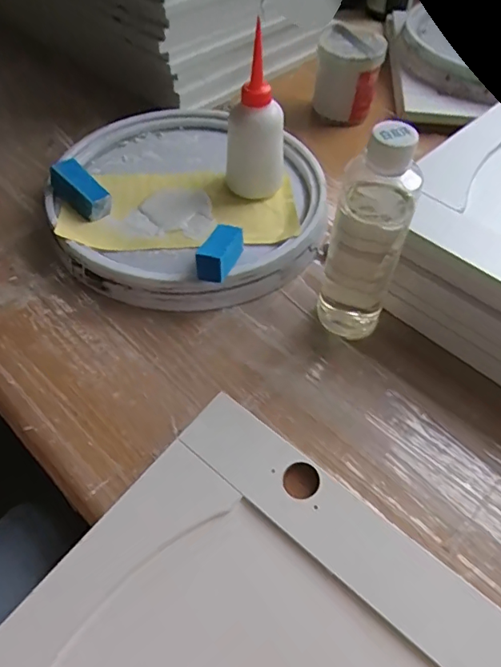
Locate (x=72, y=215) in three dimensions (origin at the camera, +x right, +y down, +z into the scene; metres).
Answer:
(-0.180, -0.119, 0.526)

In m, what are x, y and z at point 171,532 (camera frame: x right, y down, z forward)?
(-0.054, 0.135, 0.354)

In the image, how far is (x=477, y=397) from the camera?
0.46 metres

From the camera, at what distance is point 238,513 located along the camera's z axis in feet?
1.18

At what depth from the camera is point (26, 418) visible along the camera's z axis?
1.379 feet

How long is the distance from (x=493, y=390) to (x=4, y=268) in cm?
47.8

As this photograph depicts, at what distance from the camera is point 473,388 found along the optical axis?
0.46m

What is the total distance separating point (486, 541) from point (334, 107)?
541mm

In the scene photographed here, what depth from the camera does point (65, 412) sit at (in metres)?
0.42

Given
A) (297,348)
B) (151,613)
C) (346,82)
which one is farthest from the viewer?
(346,82)

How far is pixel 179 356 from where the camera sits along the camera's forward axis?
46.0cm

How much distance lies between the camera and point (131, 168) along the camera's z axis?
60.9 cm

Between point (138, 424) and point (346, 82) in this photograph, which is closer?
point (138, 424)

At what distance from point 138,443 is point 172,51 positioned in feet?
1.58

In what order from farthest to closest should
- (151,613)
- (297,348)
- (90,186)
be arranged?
1. (90,186)
2. (297,348)
3. (151,613)

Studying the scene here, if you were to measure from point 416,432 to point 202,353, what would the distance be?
0.631ft

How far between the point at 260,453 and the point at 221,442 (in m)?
0.03

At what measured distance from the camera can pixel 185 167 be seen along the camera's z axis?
0.65 metres

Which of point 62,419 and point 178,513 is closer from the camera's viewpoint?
point 178,513

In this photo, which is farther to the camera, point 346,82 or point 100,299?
point 346,82

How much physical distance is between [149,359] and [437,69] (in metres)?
0.56

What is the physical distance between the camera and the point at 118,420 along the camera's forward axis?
419 mm

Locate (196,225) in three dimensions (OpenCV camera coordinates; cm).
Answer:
(-5.5, -11.1, 53.4)
